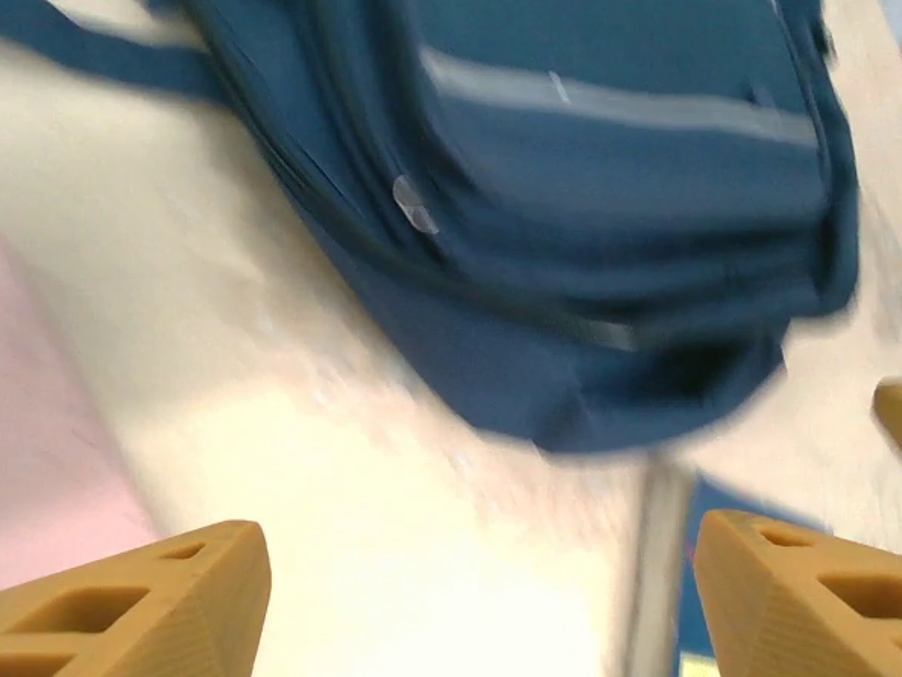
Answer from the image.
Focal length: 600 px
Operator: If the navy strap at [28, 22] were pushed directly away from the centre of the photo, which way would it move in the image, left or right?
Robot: left
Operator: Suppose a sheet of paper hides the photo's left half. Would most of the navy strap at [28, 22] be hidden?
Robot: yes
